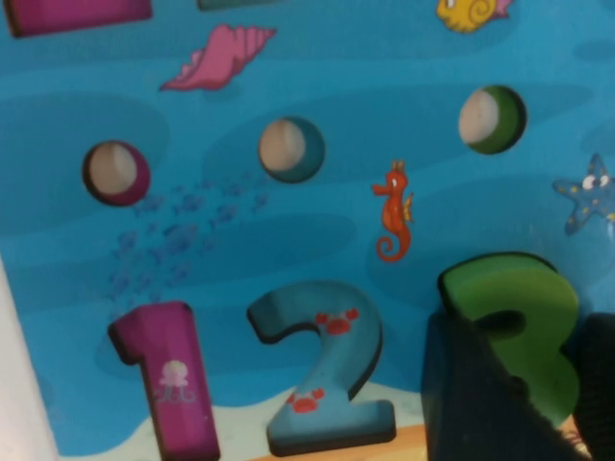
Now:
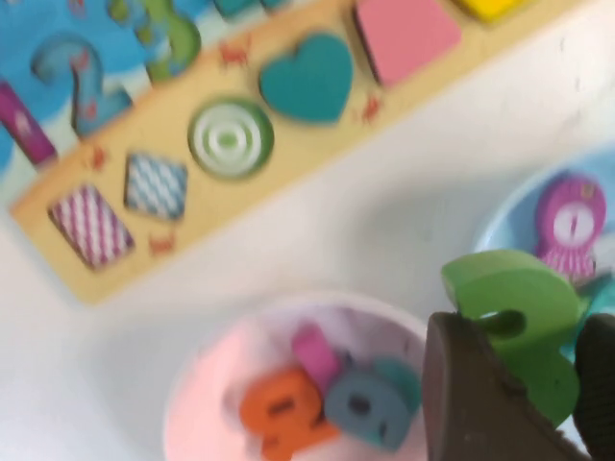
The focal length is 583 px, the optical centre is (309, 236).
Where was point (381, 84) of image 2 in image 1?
out of view
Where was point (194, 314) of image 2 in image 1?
out of view
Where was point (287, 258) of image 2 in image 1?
out of view
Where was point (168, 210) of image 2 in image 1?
out of view
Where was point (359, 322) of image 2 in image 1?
out of view
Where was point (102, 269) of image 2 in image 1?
out of view
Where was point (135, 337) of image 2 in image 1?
out of view
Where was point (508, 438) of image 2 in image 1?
on the gripper
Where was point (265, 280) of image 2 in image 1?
out of view
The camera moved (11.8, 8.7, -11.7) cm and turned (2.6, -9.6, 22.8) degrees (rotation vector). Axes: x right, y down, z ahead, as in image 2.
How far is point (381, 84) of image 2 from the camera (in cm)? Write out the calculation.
In image 1: out of view, so can't triangulate
Estimated depth ≈ 23.0 cm
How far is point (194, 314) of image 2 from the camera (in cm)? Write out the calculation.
In image 1: out of view, so can't triangulate
Estimated depth ≈ 25.9 cm
